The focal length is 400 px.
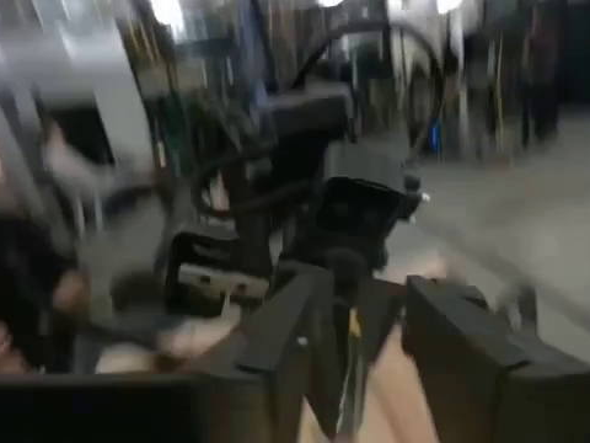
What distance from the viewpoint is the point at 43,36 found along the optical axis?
10.966ft

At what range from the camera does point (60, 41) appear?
335.4 cm

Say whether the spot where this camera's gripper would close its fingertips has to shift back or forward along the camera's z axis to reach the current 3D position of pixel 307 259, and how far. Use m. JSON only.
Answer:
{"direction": "forward", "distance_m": 0.126}

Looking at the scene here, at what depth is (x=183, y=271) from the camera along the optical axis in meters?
0.23

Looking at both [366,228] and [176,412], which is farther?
[366,228]

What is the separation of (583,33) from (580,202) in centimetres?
181.6

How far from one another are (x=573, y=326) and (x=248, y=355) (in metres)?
2.32

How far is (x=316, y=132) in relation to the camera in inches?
10.60

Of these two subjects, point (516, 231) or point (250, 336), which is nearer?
point (250, 336)

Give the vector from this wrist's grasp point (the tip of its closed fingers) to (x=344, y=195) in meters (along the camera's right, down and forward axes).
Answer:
(0.009, -0.034, 0.112)

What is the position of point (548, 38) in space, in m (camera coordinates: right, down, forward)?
(2.416, -1.737, 3.589)

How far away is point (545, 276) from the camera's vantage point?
2.29m

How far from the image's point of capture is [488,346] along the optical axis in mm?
64

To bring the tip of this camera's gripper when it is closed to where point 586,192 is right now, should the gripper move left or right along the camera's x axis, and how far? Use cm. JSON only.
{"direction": "right", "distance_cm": 233.4}

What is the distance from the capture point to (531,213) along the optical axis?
3.01 meters

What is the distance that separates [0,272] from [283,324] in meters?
0.66

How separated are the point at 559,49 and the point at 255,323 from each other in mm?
4660

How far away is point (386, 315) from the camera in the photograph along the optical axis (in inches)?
8.29

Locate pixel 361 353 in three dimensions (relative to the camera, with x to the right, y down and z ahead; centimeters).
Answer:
(3.3, 6.4, 19.1)

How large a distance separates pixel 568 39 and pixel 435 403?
4684 mm

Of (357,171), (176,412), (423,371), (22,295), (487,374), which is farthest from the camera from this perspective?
(22,295)

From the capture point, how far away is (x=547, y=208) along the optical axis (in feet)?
9.87

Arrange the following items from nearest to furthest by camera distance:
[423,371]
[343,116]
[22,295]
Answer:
1. [423,371]
2. [343,116]
3. [22,295]

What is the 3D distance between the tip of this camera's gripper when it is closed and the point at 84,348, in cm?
65.1

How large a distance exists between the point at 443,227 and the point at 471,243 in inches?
15.43

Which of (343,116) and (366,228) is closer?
(366,228)

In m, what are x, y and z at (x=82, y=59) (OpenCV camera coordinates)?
(-1.733, -1.329, 3.399)
